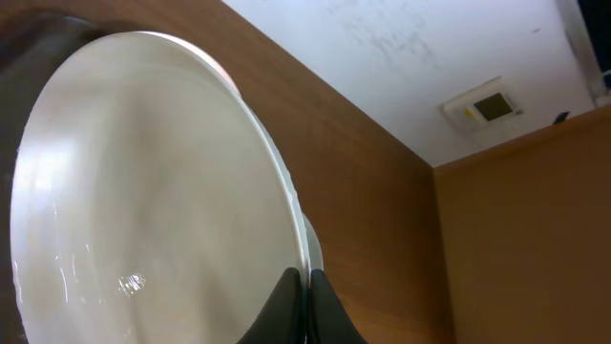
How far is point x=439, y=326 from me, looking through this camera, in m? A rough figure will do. I'd estimate 0.63m.
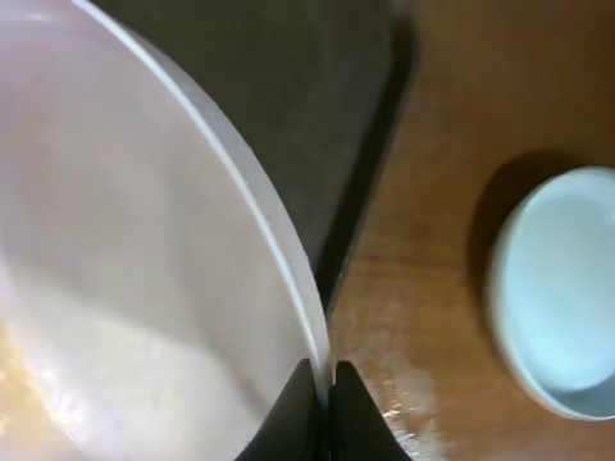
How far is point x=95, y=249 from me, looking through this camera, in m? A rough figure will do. I'd estimate 0.13m.
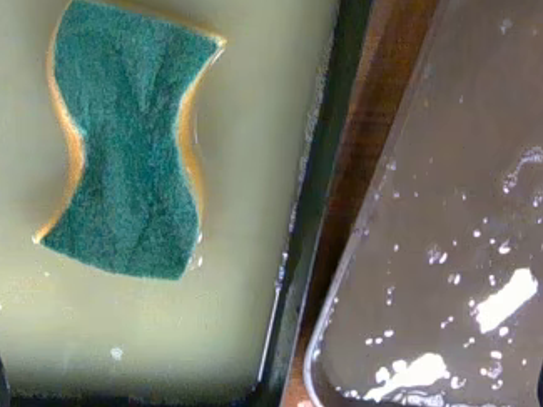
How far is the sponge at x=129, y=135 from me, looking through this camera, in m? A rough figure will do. I'd estimate 0.24m.
